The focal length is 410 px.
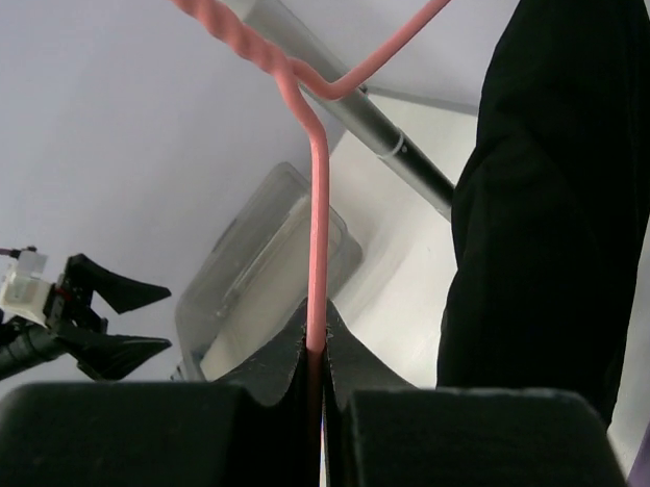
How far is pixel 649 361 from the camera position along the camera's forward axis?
0.386 m

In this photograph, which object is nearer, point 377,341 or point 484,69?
point 484,69

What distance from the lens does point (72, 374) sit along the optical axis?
859 millimetres

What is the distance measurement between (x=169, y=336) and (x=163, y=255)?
0.676 feet

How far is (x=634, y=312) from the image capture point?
40.8 centimetres

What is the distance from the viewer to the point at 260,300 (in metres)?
0.846

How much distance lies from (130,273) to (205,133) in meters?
0.321

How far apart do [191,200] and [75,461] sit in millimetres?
845

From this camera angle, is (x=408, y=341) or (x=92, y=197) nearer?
(x=408, y=341)

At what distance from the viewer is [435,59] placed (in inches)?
23.42

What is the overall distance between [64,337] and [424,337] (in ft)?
1.407

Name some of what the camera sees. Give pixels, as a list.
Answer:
- black trousers (555, 201)
- pink hanger (318, 201)

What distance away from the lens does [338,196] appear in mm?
800

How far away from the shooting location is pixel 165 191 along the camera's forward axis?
795mm

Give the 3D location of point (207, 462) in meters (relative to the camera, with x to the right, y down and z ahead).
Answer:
(-0.009, 0.016, 0.030)

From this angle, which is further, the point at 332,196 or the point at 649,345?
the point at 332,196

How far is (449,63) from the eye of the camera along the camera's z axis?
582 millimetres

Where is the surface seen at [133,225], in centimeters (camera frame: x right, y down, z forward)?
(-37.1, -3.5, 79.0)
